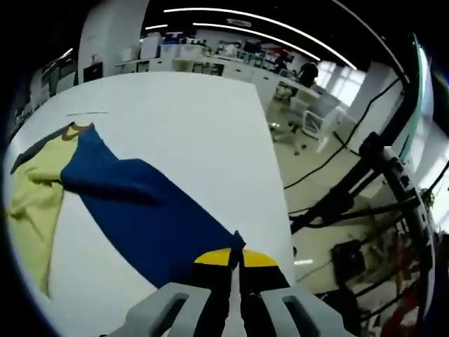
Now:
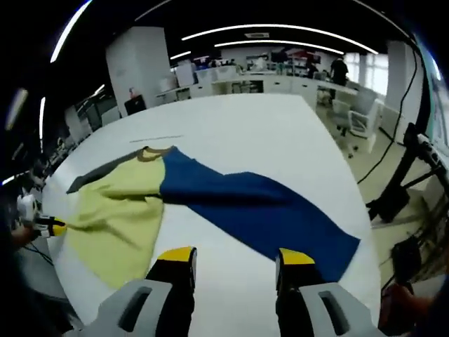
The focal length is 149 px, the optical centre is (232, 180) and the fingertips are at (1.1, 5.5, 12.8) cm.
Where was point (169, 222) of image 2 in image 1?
[64, 212]
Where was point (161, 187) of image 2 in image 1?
[62, 173]
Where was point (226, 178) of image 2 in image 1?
[115, 165]
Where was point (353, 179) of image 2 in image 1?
[281, 183]
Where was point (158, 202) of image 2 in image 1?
[59, 189]
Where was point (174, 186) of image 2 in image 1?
[72, 172]
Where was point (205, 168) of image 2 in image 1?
[107, 152]
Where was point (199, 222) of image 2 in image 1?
[84, 215]
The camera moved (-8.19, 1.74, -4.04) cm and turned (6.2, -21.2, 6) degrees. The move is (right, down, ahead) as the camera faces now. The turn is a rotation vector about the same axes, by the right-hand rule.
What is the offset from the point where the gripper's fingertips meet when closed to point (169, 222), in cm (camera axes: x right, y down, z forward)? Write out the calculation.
Match in image 1: (64, 212)
Lens distortion: too large to triangulate
Depth ≈ 21.1 cm
Right of the camera ≈ -9.9 cm
Down from the camera ≈ 6.5 cm
From the fingertips = (right, down, depth) − fingertips = (-9.9, 6.5, 21.1) − (1.1, 5.5, 12.8) = (-11.0, 1.0, 8.3) cm
Between the fingers? no
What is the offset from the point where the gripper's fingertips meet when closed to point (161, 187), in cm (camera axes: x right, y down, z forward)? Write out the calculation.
Match in image 1: (62, 173)
Lens distortion: too large to triangulate
Depth ≈ 23.3 cm
Right of the camera ≈ -12.1 cm
Down from the camera ≈ 1.2 cm
From the fingertips = (right, down, depth) − fingertips = (-12.1, 1.2, 23.3) − (1.1, 5.5, 12.8) = (-13.2, -4.3, 10.5) cm
Between the fingers? no
